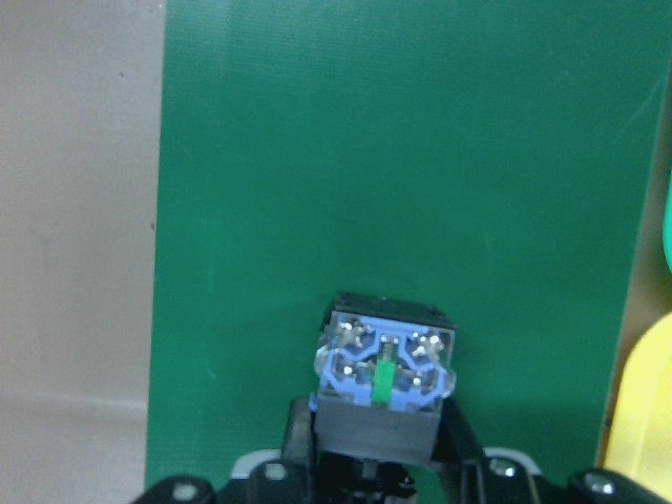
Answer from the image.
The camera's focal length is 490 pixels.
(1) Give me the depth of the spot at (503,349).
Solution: 6.1 inches
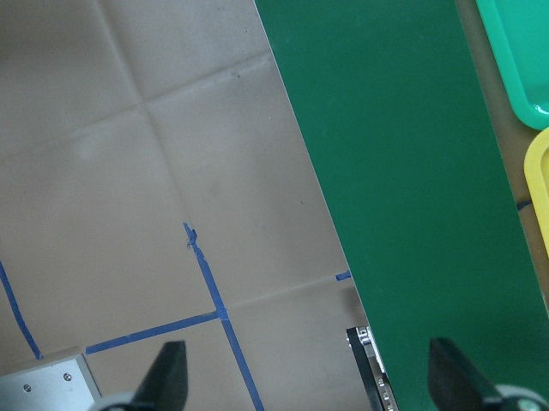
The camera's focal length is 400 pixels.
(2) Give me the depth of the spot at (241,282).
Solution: 17.6 inches
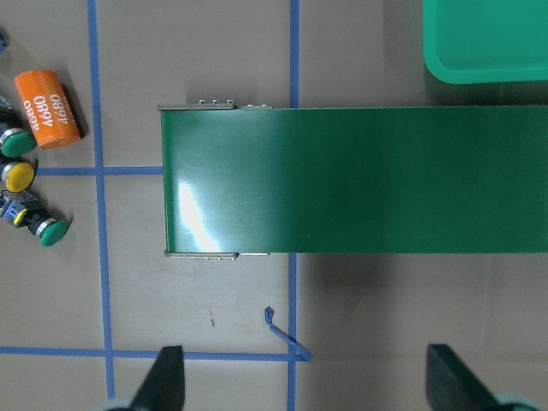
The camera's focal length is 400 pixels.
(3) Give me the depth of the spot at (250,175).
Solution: 16.2 inches
